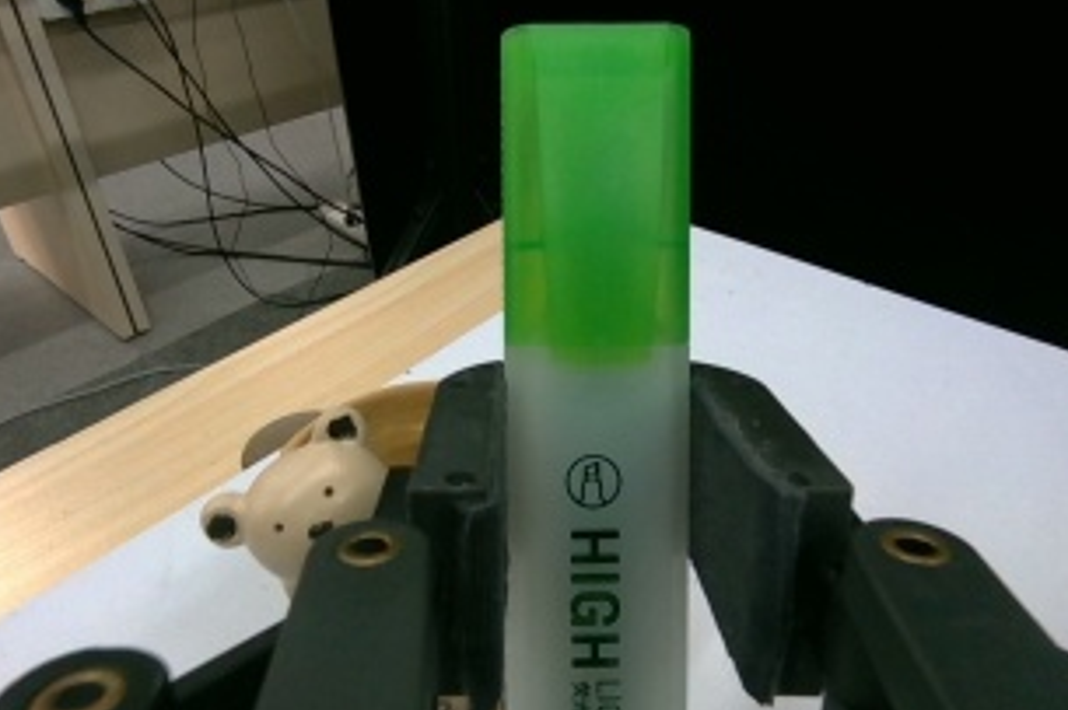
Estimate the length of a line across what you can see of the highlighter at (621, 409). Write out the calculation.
Real span ≈ 2.2 cm
Opposite edges: (509, 409), (688, 409)
Span in the image = 688 − 509 = 179 px
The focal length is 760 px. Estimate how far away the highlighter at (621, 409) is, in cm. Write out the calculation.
Depth = focal length × real span / span in the image = 760 × 2.2 / 179 = 9.3 cm
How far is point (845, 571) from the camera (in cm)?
7.0
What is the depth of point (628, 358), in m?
0.089
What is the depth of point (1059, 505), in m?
0.276
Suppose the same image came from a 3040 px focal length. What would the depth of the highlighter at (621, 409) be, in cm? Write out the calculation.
Depth = focal length × real span / span in the image = 3040 × 2.2 / 179 = 37.4 cm
